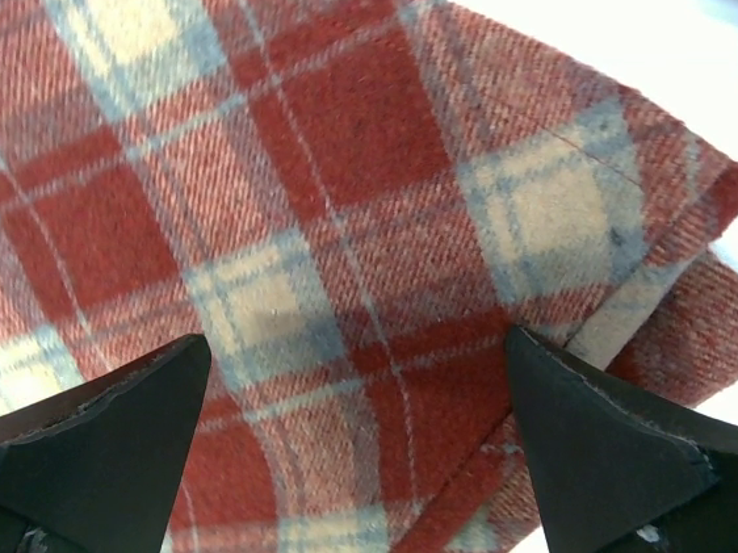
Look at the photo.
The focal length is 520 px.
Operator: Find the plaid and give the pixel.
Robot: [346, 193]
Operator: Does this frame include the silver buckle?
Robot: No
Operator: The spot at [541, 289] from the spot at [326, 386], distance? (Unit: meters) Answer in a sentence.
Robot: The distance separating the spot at [541, 289] and the spot at [326, 386] is roughly 0.071 meters.
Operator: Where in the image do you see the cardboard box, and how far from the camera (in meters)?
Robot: The camera can't see the cardboard box from here.
